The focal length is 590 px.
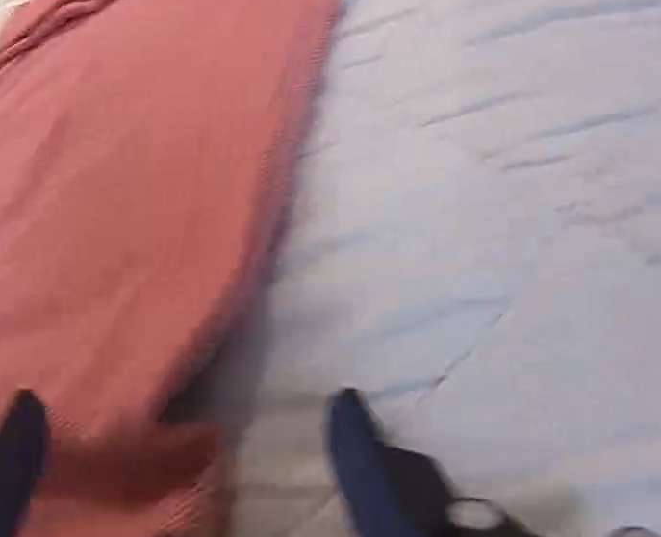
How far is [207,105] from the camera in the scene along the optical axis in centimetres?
21.2

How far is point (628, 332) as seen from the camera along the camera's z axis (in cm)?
11.0

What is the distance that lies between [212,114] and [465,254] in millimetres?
115

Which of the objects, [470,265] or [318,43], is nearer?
[470,265]

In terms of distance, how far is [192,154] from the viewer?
0.200m

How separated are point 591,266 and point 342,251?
0.211ft

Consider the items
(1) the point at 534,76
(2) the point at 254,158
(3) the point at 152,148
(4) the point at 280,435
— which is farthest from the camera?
(3) the point at 152,148

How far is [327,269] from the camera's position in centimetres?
15.4

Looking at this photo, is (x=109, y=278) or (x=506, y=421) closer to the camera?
(x=506, y=421)

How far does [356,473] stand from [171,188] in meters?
0.131

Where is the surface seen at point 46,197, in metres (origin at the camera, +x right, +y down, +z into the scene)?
(-0.125, -0.032, 0.239)

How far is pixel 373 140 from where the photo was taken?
170 millimetres

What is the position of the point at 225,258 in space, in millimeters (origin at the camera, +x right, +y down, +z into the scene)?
(-29, -3, 161)

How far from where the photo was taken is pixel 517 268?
129 millimetres

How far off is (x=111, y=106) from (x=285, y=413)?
18.5 cm

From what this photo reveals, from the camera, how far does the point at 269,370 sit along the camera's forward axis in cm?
14.5

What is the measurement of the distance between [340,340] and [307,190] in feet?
0.169

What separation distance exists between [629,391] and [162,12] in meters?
0.286

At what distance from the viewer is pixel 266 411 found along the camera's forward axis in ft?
0.457

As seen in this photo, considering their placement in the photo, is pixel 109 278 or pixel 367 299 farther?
pixel 109 278

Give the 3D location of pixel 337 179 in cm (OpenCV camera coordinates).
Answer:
(0.2, -2.5, 16.9)

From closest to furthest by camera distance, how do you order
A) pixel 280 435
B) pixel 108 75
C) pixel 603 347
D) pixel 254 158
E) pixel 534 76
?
pixel 603 347
pixel 280 435
pixel 534 76
pixel 254 158
pixel 108 75

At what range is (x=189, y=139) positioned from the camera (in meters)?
0.206
